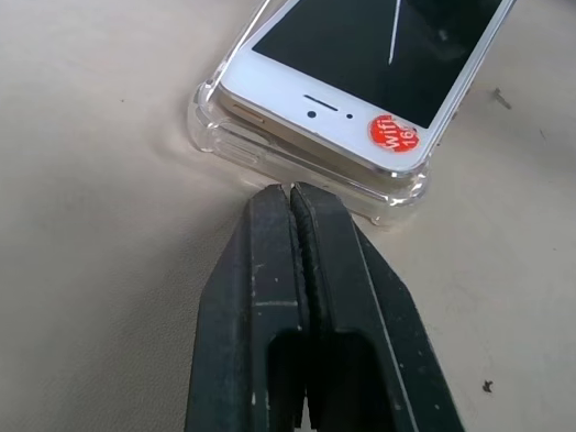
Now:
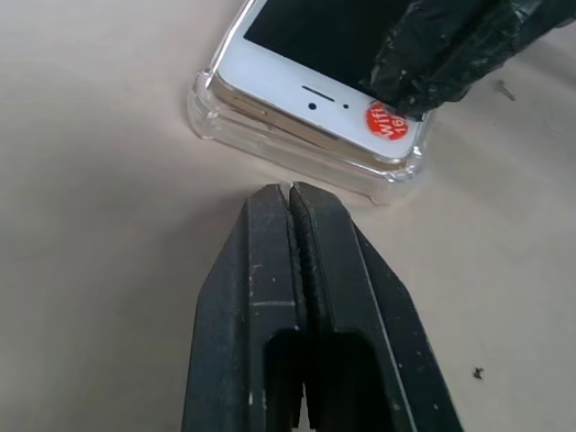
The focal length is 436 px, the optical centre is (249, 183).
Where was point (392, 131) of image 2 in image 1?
[399, 143]
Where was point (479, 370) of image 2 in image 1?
[489, 384]
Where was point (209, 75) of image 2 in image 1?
[211, 86]
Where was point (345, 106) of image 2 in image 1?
[349, 115]
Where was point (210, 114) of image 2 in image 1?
[210, 125]
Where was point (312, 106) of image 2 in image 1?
[312, 114]
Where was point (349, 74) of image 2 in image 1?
[351, 83]
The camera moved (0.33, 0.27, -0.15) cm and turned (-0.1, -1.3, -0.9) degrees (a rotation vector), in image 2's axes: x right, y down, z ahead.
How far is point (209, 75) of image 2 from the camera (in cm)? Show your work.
Match in image 1: (211, 86)
Lens distortion: small
Corrected for the turn = (211, 86) rotated by (0.1, 1.3, 0.9) degrees = (222, 85)
Disparity in x = 222 - 209 = 13 px
Pixels from centre = 222 - 249 = -27 px
Depth = (focal length * move right - pixels from centre * move ahead) / disparity = (436 * 0.33 - (-27) * (-0.15)) / 13 = (143.88 - 4.05) / 13 = 139.83 / 13 = 10.8 cm
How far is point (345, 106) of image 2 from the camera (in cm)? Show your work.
Match in image 1: (349, 115)
Lens distortion: small
Corrected for the turn = (349, 115) rotated by (0.1, 1.3, 0.9) degrees = (361, 116)
Disparity in x = 361 - 345 = 16 px
Pixels from centre = 361 - 249 = 112 px
Depth = (focal length * move right - pixels from centre * move ahead) / disparity = (436 * 0.33 - 112 * (-0.15)) / 16 = (143.88 - (-16.8)) / 16 = 160.68 / 16 = 10.0 cm
